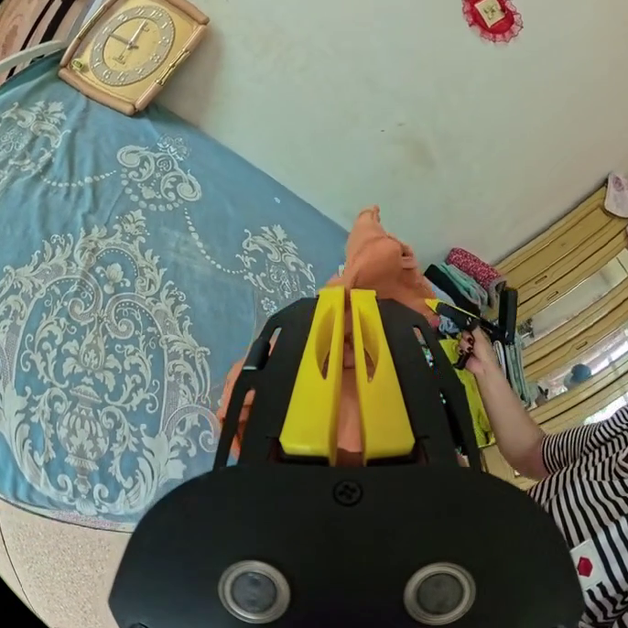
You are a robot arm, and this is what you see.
**Quick one: depth of pixel x=177, y=211, in cm?**
68.4 cm

**Straight-line distance, pixel x=293, y=139 to pixel x=177, y=211, in cm?**
71.1 cm

**Depth estimate for pixel x=211, y=284, please. Report lengths in cm.**
66.6 cm

**Pixel x=157, y=373 and pixel x=126, y=193: which is further from the camera?**
Pixel x=126, y=193

**Of pixel x=195, y=317 and pixel x=366, y=69, which is a longer way from the camera?**
Pixel x=366, y=69

**Give me the direct distance from pixel x=157, y=373 to pixel x=126, y=193. Report lengths in cm.**
50.7 cm

**Compute the depth of pixel x=293, y=139 in camera coordinates. Report lengths in cm.**
105.6 cm

